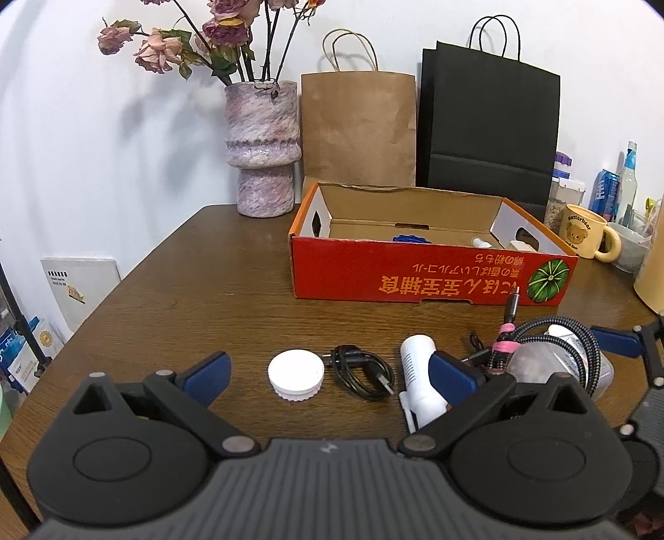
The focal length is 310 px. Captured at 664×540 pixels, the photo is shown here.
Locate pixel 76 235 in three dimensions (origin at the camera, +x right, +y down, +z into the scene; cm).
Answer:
(-77.9, -12.9, 70.7)

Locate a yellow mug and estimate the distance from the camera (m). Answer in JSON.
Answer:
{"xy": [585, 237], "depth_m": 0.424}

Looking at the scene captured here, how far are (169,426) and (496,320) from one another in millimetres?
317

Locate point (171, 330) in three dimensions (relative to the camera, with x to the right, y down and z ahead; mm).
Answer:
(-158, 52, 277)

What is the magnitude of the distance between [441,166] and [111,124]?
75.3 cm

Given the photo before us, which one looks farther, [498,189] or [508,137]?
[498,189]

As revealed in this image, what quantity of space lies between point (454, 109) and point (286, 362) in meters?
0.461

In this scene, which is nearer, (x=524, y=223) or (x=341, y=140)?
(x=524, y=223)

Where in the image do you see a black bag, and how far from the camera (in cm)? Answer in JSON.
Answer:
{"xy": [490, 133], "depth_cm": 43.8}

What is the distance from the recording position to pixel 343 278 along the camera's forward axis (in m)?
0.307

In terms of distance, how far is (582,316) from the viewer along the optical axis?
11.54 inches

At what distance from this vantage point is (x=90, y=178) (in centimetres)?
61.8

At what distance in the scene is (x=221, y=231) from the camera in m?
0.491

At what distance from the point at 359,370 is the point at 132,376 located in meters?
0.197

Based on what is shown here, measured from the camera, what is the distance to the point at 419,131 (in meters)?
0.523

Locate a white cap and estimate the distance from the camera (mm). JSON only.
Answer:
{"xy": [296, 375], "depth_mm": 216}

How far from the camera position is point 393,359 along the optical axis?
0.252 meters

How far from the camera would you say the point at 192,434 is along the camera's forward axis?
0.205 ft

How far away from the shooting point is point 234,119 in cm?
44.7

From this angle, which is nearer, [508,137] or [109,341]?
[109,341]

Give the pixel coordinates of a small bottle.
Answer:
(482, 242)

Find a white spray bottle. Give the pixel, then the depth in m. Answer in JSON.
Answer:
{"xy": [419, 382], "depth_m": 0.198}

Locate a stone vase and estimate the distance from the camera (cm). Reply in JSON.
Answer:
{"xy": [262, 150], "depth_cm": 46.8}
